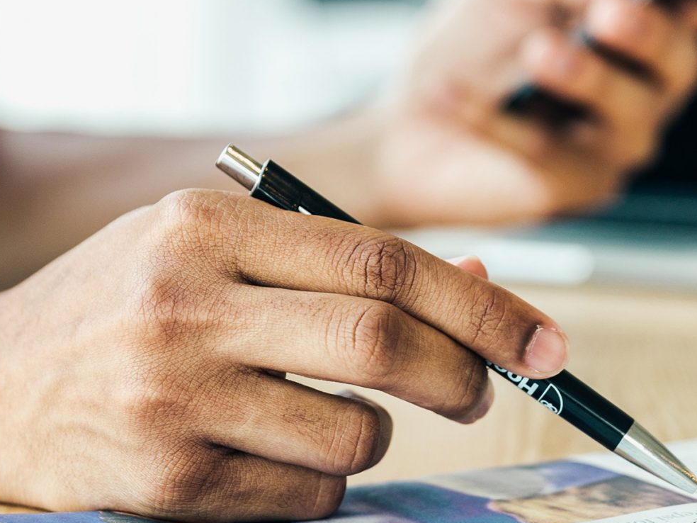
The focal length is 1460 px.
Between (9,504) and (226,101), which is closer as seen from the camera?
(9,504)

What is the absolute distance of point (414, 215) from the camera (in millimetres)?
1089

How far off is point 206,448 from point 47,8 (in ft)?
6.94

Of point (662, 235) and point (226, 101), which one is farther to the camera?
point (226, 101)

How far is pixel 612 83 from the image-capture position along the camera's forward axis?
97 cm

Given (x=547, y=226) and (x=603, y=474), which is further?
(x=547, y=226)

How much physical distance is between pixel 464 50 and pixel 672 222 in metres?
0.27

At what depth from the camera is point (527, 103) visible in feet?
3.34

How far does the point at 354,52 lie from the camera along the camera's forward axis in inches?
106

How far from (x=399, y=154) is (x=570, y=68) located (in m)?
0.17

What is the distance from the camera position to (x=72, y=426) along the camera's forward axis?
456 millimetres

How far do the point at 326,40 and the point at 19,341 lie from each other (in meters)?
2.29

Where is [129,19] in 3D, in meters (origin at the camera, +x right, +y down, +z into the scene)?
(-0.39, -0.43, 2.63)

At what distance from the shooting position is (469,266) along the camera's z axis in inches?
18.7

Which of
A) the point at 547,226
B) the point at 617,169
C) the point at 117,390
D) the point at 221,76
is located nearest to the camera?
the point at 117,390

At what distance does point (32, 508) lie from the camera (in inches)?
18.7

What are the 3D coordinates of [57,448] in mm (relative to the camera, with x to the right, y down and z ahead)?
(-89, 57, 461)

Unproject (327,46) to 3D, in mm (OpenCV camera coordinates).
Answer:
(-39, -402, 2724)

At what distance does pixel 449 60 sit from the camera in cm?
112

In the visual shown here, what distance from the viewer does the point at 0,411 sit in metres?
0.47

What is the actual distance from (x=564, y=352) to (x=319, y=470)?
3.2 inches

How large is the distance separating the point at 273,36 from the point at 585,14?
71.3 inches

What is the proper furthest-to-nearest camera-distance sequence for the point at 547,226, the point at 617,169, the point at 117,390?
1. the point at 547,226
2. the point at 617,169
3. the point at 117,390
